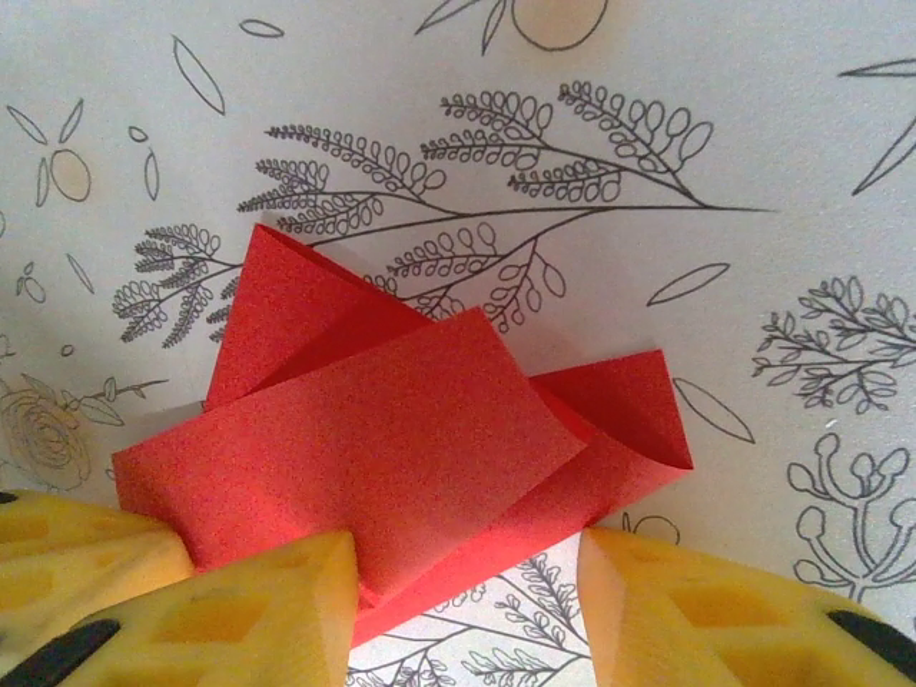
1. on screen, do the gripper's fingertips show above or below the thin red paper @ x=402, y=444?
below
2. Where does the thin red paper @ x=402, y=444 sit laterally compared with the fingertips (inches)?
left 0.4 in
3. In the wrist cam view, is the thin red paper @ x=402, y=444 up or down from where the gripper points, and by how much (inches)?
up 0.8 in
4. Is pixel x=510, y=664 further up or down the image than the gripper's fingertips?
down
